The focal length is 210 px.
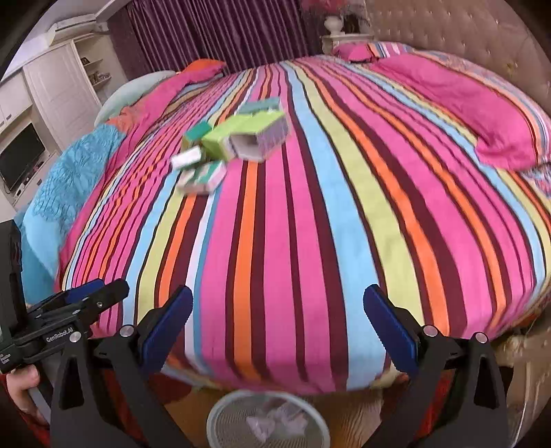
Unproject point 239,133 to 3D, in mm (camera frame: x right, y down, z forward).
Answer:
(-59, -140, 289)

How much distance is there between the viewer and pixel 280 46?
1.833m

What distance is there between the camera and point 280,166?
289mm

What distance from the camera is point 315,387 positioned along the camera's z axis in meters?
0.158

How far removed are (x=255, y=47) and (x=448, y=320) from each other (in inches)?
111.49

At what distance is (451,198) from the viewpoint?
184 mm

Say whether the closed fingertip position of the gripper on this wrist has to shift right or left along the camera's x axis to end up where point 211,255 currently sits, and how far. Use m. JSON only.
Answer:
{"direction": "left", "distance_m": 0.075}

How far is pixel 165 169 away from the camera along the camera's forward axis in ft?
1.306

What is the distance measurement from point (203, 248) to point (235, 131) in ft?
0.613

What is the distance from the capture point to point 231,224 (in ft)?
0.795

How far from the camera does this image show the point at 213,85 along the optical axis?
1.017 meters

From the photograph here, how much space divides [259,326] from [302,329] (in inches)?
1.44

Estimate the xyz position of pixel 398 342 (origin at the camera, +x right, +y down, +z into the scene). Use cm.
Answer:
(4.9, 4.7, 6.6)

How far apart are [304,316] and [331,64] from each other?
1032 mm

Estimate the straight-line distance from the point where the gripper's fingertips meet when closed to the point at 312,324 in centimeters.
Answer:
5.7

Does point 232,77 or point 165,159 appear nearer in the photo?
point 165,159

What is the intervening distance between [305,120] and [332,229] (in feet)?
0.859

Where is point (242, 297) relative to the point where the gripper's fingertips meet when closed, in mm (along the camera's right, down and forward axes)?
(-35, 28, 54)

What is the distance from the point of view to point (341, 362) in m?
0.140

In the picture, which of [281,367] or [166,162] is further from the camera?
[166,162]

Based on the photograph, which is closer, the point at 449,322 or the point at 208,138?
the point at 449,322

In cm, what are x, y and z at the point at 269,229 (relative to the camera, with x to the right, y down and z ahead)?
(-1.0, 0.2, 22.3)

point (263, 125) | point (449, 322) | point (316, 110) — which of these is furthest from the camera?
point (316, 110)

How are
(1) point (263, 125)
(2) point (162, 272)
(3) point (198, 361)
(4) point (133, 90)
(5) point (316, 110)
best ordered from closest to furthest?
(3) point (198, 361), (2) point (162, 272), (1) point (263, 125), (5) point (316, 110), (4) point (133, 90)

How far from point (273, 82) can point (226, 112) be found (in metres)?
0.298

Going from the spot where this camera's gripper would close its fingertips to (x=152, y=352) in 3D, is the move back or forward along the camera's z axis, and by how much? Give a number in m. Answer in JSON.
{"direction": "back", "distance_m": 0.070}

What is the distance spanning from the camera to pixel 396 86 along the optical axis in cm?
43.6
